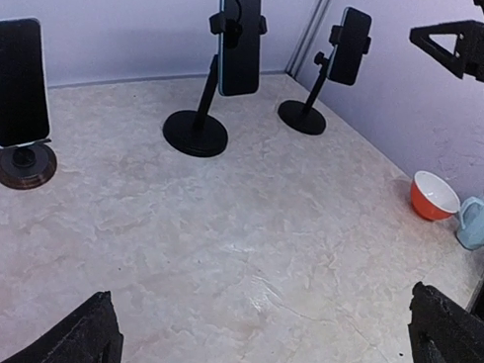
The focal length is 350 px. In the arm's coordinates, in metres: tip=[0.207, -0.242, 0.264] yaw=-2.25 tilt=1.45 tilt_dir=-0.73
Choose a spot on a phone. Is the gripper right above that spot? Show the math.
Phone: at (16, 82)
Going straight down, the gripper lands: below the picture
Gap right in the picture ≈ -0.250 m
Gap up in the picture ≈ 0.263 m
Picture right, in the arm's axes = (cos(yaw), sin(yaw)) = (cos(-2.25), sin(-2.25)) = (-0.628, -0.778)
Picture up, in the arm's axes = (-sin(yaw), cos(yaw)) = (0.778, -0.628)
Move = gap right · picture right + gap up · picture up = -0.250 · (-0.628, -0.778) + 0.263 · (0.778, -0.628) = (0.362, 0.029) m
Goal = tip + move = (0.207, -0.242) + (0.362, 0.029) = (0.569, -0.213) m
Length of the move = √(0.362² + 0.029²) = 0.363 m
Lined up (within 0.02 m)? 0.363 ≥ 0.02, so no
